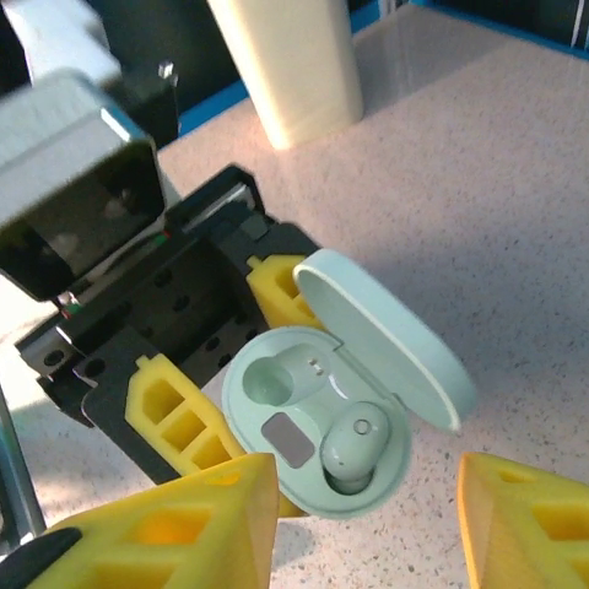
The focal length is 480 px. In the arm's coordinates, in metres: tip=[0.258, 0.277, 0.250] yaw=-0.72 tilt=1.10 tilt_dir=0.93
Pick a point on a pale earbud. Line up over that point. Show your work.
Pale earbud: pixel (356, 438)
Where the gripper would land: (389, 519)
Gap right in the image ≈ -0.007 m
Gap up in the image ≈ 0.017 m
Image right, in the arm's axes = (cos(yaw), sin(yaw)) = (cos(-0.72), sin(-0.72)) = (0.752, -0.659)
Image up, in the arm's axes = (-sin(yaw), cos(yaw)) = (0.659, 0.752)
Move = gap right * image right + gap up * image up = -0.007 * (0.752, -0.659) + 0.017 * (0.659, 0.752) = (0.006, 0.017) m
Goal = tip + move = (0.258, 0.277) + (0.006, 0.017) = (0.264, 0.294) m
Distance to move = sqrt(0.006^2 + 0.017^2) = 0.018 m
Lined up before the move (within 0.02 m)? 0.018 < 0.02, so yes
